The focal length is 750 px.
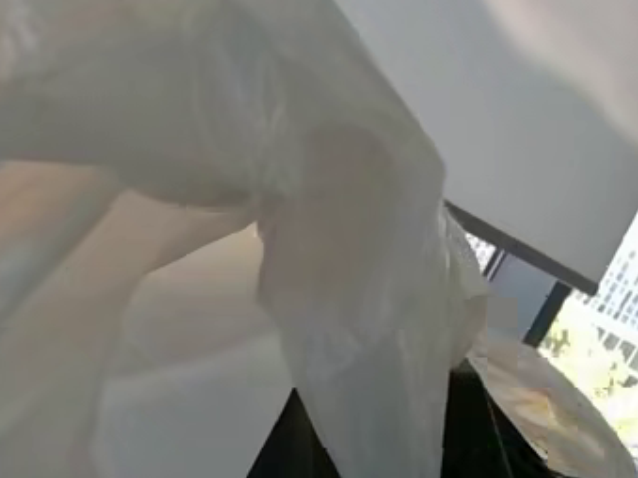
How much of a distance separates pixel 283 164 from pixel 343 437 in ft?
0.091

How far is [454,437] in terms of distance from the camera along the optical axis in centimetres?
6.8

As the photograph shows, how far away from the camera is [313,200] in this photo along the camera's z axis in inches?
2.89

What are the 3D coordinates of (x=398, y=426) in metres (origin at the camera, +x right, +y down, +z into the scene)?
(0.007, 0.017, 0.066)

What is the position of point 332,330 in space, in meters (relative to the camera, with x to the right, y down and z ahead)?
(0.001, 0.009, 0.069)

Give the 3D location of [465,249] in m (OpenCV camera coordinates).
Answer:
(0.016, 0.001, 0.083)

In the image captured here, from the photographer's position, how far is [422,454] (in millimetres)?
66

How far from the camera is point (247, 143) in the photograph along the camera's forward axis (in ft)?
0.260

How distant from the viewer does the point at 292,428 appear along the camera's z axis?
68mm

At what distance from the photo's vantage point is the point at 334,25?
0.266 ft

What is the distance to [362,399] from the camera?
0.067 metres

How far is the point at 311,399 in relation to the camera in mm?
67

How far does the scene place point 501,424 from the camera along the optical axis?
7.0 centimetres
